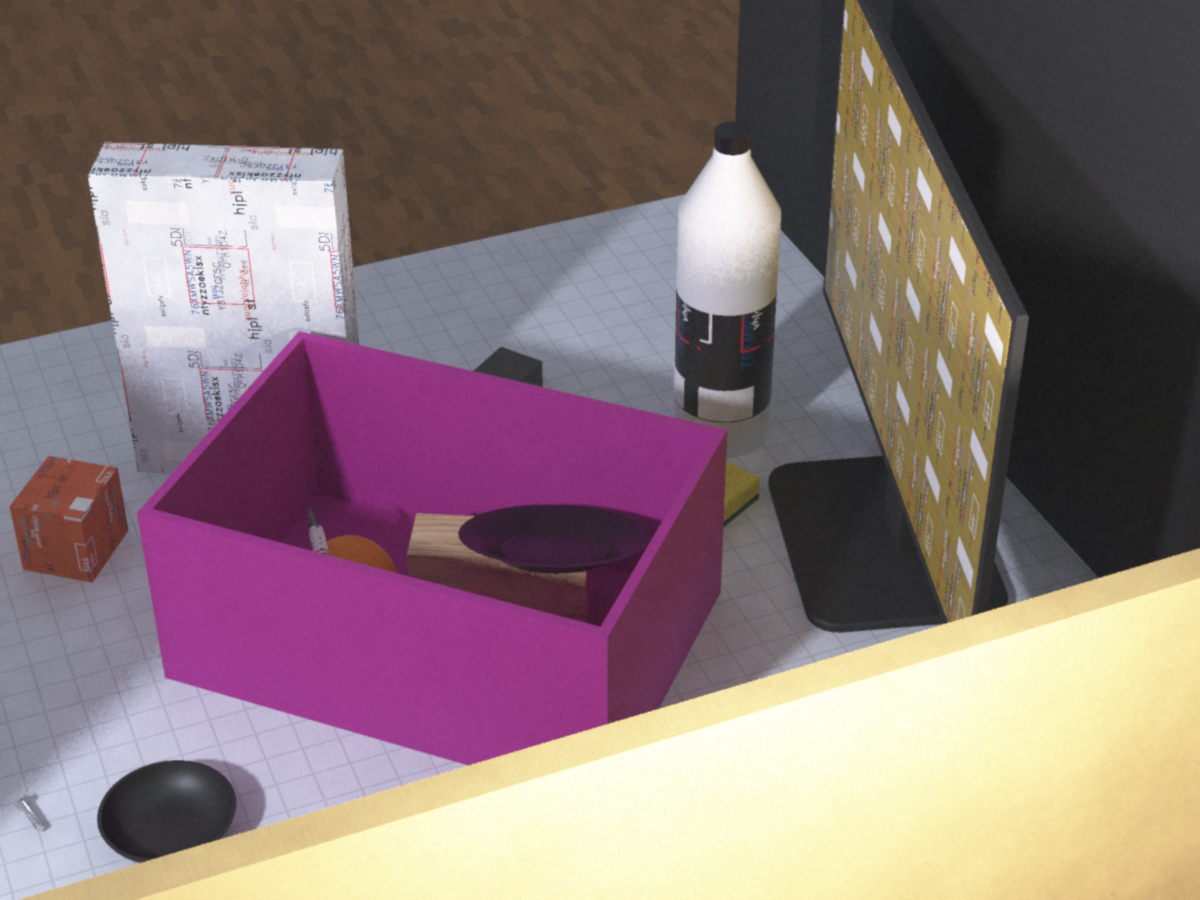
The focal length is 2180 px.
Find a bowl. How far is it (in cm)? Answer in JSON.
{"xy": [166, 809], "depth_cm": 162.3}
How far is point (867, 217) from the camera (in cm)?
181.9
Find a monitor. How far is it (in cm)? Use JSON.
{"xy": [909, 369], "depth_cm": 171.3}
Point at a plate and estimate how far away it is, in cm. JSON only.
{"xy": [554, 537], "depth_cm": 174.6}
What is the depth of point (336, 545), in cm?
175.0
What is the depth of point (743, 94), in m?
2.283
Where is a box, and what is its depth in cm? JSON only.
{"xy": [215, 275], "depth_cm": 181.8}
